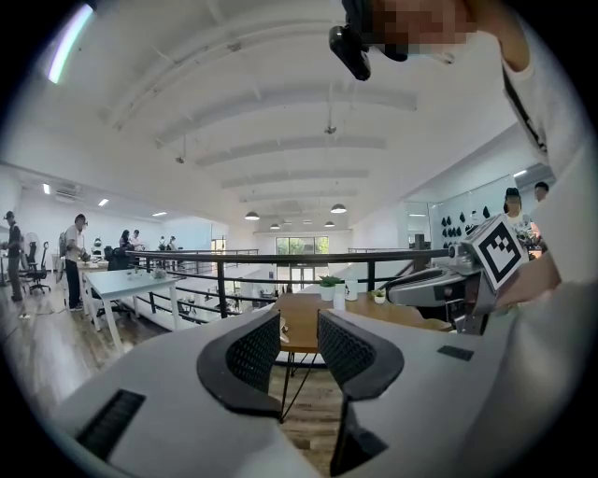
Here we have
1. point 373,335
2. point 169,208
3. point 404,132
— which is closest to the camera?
point 373,335

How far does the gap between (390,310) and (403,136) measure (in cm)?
393.8

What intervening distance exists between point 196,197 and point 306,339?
5.139m

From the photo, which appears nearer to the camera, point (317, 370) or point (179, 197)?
point (317, 370)

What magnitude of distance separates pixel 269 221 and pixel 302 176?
131.31 inches

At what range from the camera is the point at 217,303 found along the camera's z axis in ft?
15.354

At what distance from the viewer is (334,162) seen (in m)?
3.955

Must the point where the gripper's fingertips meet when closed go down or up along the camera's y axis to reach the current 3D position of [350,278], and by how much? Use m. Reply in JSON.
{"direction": "down", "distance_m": 0.205}

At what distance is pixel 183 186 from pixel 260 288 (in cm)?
621.9

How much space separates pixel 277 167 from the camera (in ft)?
13.953

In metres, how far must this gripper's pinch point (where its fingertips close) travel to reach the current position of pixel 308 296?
0.952

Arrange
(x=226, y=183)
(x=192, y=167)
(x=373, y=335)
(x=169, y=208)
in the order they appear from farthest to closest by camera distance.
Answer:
(x=226, y=183) → (x=192, y=167) → (x=169, y=208) → (x=373, y=335)

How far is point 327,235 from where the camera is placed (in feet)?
21.697

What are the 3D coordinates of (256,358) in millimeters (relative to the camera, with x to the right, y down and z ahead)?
(-30, 82, 77)

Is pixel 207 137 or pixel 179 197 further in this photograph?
pixel 179 197

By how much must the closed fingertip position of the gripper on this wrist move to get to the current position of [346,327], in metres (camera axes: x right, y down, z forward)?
(0.021, 0.002, -0.032)

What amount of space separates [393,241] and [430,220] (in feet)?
4.808

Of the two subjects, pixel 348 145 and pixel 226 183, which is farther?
pixel 226 183

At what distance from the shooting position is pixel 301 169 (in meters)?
4.352

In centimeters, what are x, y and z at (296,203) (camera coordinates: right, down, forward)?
(-14.1, -165.6, 627.1)

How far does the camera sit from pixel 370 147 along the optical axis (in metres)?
3.187

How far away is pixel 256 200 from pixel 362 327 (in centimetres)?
626.9

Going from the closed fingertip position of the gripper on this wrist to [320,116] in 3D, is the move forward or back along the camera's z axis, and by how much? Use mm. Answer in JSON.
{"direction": "forward", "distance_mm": 2322}

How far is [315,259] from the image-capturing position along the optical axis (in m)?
1.180

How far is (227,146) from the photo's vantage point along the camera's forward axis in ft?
10.250

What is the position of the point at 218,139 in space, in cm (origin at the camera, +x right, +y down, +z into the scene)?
(-204.3, -251.0, 280.2)

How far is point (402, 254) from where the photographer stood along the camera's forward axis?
1.111 m
